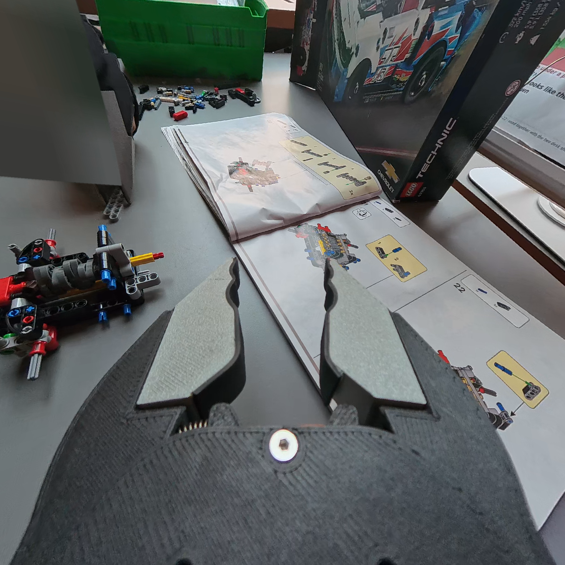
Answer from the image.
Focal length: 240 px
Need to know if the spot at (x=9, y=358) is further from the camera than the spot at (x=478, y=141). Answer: No
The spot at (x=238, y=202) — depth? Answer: 0.243 m
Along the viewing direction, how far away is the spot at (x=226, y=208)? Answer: 0.233 m
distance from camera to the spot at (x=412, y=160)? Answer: 0.250 m
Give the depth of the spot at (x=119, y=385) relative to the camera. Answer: 0.065 m
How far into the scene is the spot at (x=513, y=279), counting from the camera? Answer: 0.232 m
